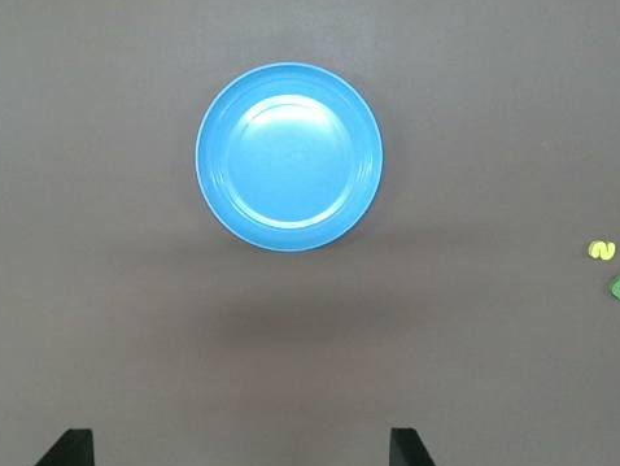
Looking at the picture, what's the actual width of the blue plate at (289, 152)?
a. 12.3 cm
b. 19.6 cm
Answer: b
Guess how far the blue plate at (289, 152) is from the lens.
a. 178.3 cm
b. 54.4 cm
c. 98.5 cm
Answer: b
